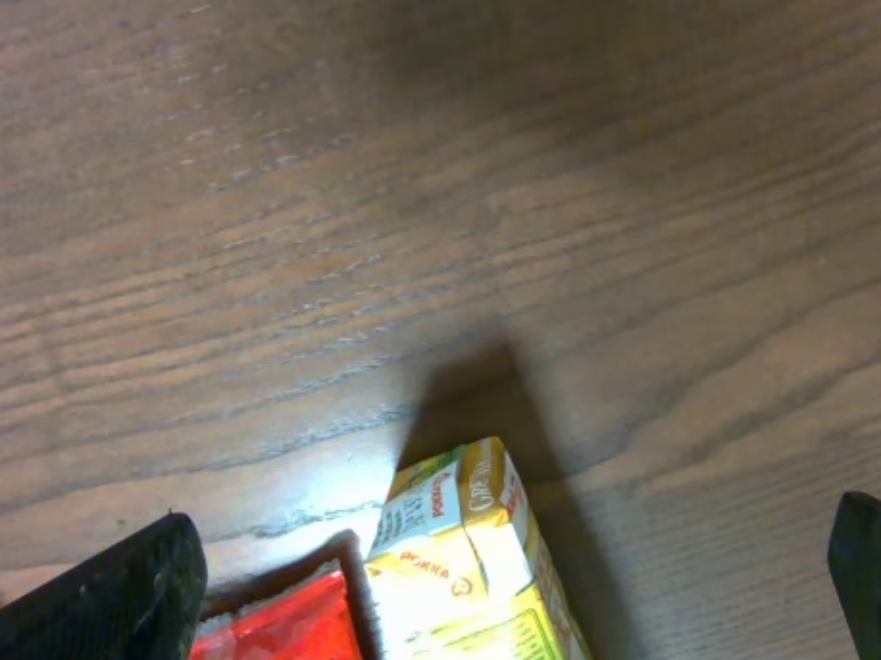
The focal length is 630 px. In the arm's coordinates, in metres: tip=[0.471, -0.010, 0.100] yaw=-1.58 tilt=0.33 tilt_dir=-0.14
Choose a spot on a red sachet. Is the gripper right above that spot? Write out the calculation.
Red sachet: at (287, 639)
Where the gripper would land: (488, 408)
Gap right in the image: about -0.061 m
Gap up in the image: about -0.069 m
Image right, in the arm's axes = (cos(yaw), sin(yaw)) = (cos(-1.58), sin(-1.58)) = (-0.009, -1.000)
Image up, in the arm's axes = (-sin(yaw), cos(yaw)) = (1.000, -0.009)
Move = gap right * image right + gap up * image up = -0.061 * (-0.009, -1.000) + (-0.069) * (1.000, -0.009) = (-0.068, 0.062) m
Target = tip + move = (0.471, -0.010) + (-0.068, 0.062) = (0.403, 0.052) m
Distance to move = sqrt((-0.068)^2 + 0.062^2) = 0.092 m
Lined up (within 0.02 m)? 0.092 >= 0.02, so no
